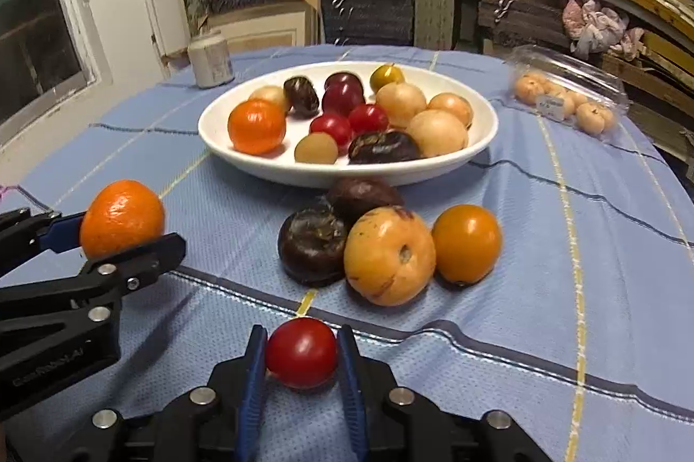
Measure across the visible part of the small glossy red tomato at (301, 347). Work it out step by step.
Physical span ≈ 2.7 cm
Opposite edges: (301, 317), (301, 390)
Apparent span = 390 - 317 = 73 px
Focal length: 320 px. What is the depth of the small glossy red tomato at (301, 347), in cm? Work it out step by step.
Depth = focal length × physical span / apparent span = 320 × 2.7 / 73 = 11.8 cm
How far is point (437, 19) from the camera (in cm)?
93.9
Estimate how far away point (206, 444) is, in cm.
6.3
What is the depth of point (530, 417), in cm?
10.0
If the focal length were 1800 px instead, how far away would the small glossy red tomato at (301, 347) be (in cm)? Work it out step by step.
Depth = focal length × physical span / apparent span = 1800 × 2.7 / 73 = 66.6 cm
